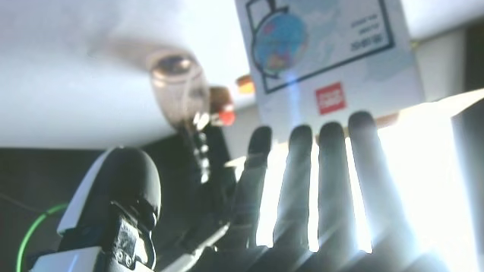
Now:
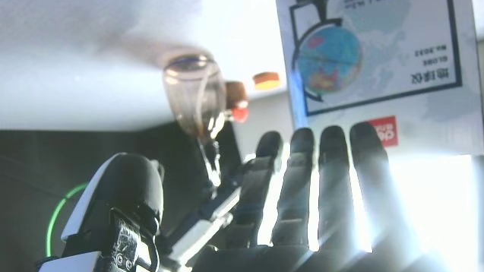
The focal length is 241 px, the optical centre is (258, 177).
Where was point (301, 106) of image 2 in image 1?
[261, 86]
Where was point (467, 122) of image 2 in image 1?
[405, 78]
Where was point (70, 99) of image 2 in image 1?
[70, 108]
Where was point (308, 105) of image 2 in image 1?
[268, 84]
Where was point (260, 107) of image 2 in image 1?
[248, 114]
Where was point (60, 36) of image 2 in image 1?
[56, 39]
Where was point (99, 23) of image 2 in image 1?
[88, 25]
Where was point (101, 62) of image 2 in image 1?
[93, 66]
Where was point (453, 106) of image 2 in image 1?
[390, 66]
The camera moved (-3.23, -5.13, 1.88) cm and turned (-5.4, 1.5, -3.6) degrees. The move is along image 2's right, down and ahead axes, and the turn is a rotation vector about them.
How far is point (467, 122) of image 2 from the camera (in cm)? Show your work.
In image 1: (405, 78)
Lens distortion: too large to triangulate
Estimated depth ≈ 16.8 cm
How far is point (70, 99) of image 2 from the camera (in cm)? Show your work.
In image 1: (70, 108)
Lens distortion: too large to triangulate
Estimated depth ≈ 32.5 cm
